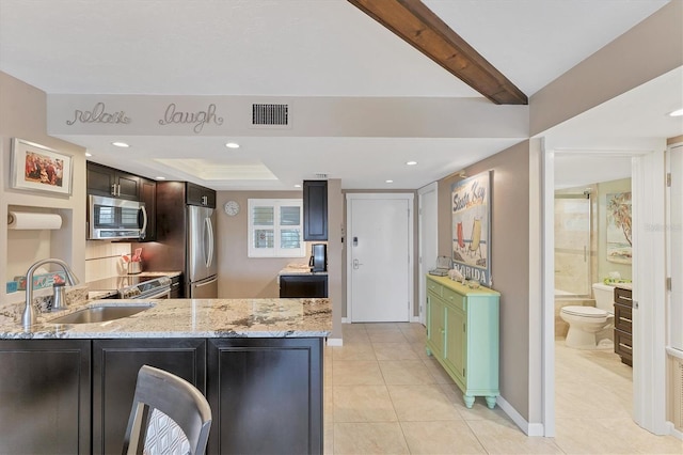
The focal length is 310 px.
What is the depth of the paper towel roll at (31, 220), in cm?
194.1
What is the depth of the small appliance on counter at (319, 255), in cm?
416.0
